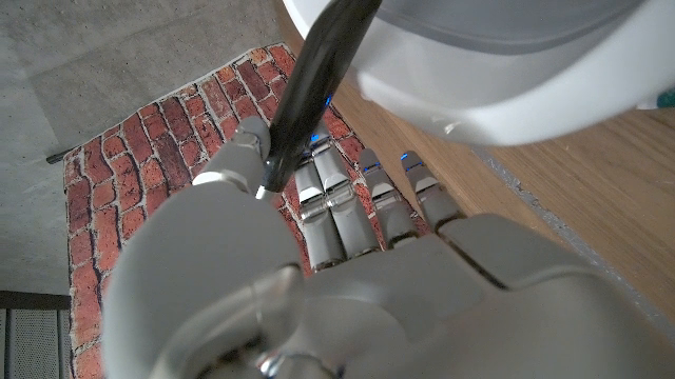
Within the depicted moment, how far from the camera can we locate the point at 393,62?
12.6cm

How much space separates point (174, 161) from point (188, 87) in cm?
27.4

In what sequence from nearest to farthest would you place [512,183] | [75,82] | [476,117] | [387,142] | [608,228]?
[476,117] < [608,228] < [512,183] < [387,142] < [75,82]

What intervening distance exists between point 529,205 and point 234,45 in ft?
3.093

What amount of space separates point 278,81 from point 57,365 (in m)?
1.609

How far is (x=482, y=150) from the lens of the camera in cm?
32.9

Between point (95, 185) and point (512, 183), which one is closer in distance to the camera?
point (512, 183)

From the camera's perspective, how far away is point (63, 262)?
113.9 cm

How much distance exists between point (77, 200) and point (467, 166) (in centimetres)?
101.7

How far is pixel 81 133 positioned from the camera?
77.6cm

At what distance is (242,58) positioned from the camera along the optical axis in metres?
0.869

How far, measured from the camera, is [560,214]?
0.276m

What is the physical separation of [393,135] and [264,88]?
521 mm

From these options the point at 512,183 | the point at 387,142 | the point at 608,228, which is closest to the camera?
the point at 608,228

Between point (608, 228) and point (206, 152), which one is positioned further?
point (206, 152)

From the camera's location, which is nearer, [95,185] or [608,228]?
[608,228]

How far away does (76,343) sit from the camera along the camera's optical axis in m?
0.522

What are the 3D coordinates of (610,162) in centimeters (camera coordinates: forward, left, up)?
(21.5, -25.4, 2.8)

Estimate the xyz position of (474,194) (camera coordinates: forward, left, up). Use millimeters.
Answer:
(383, -232, 2)

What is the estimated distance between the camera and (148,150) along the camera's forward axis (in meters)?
0.748

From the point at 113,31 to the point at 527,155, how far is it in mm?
991

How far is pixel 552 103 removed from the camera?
0.198 ft

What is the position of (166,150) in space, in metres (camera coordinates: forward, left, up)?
(0.745, 0.527, 0.133)
